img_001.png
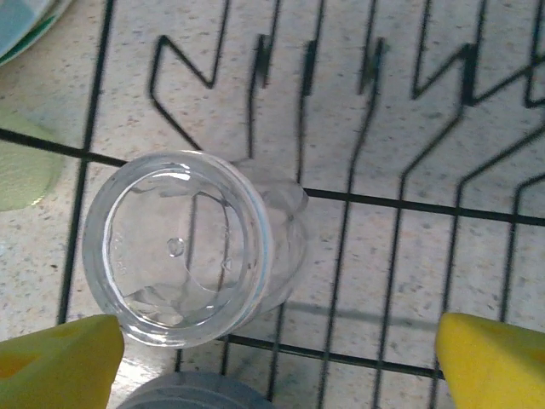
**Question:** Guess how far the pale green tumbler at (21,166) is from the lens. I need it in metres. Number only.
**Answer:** 0.183

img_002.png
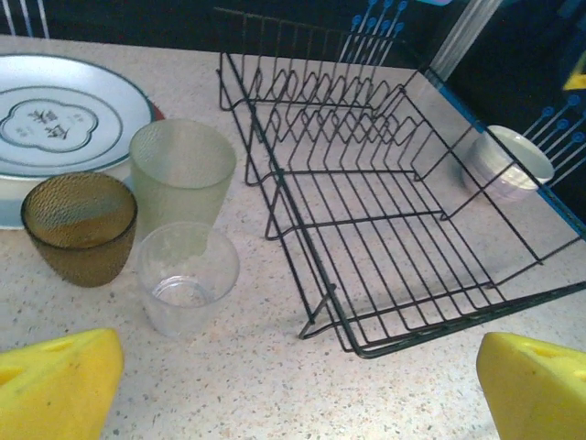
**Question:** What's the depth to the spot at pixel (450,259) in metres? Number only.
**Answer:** 0.463

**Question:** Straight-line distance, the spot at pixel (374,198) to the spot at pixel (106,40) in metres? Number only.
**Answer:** 0.456

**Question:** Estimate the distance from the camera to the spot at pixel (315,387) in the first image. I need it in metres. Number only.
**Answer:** 0.186

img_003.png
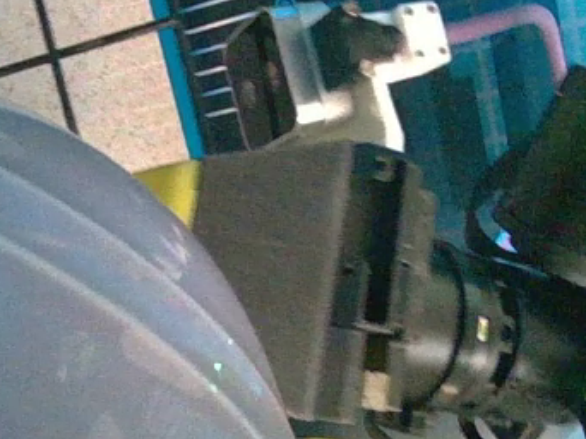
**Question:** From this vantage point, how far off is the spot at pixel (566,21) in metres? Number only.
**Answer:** 0.513

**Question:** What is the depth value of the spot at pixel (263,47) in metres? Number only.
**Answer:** 0.231

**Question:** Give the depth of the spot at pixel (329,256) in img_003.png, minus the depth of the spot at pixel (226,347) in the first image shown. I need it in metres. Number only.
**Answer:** -0.050

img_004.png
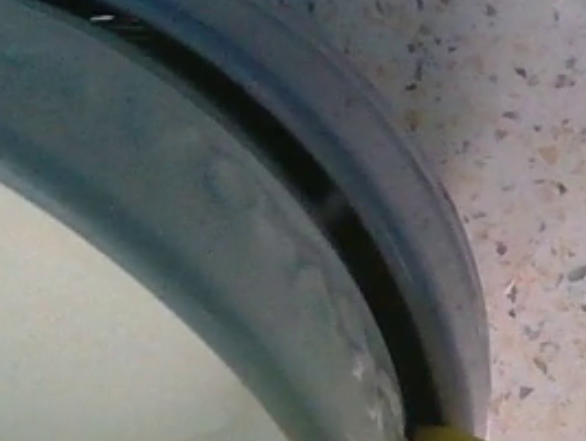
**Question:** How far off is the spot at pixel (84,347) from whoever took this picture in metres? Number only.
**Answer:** 0.143

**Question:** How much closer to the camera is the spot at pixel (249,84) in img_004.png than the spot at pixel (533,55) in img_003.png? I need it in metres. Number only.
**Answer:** 0.438

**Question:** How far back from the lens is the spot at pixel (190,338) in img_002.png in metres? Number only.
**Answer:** 0.300

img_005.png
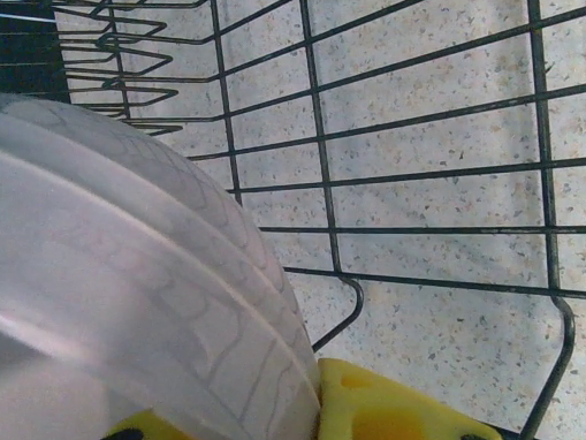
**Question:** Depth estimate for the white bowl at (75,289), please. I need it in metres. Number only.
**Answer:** 0.048

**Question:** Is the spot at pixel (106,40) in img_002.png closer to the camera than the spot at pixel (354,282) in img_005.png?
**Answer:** Nope

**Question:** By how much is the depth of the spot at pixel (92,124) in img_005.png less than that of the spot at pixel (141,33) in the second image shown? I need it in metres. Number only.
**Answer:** 0.464

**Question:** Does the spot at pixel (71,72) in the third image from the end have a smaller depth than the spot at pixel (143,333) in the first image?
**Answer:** Nope

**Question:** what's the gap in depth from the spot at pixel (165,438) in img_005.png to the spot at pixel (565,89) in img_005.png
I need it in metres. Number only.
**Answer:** 0.116

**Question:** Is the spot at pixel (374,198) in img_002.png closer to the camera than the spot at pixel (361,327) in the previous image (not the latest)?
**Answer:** Nope

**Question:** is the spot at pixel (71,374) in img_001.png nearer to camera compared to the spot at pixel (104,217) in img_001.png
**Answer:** Yep

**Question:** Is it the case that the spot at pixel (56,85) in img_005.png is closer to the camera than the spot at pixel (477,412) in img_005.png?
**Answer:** Nope

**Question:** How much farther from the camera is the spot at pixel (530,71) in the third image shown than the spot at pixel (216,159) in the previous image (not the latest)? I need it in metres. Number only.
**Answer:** 0.456

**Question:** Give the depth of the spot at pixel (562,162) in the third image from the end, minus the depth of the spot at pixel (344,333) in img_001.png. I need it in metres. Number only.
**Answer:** 0.028

